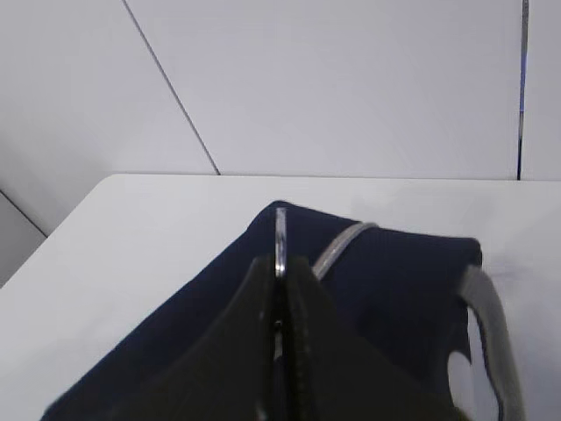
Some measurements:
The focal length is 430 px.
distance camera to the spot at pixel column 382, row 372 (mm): 68
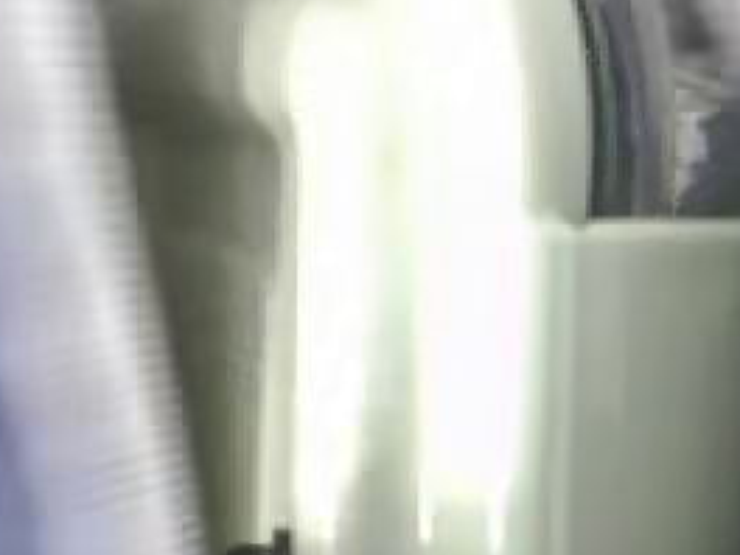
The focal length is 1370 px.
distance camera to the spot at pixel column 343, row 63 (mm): 99
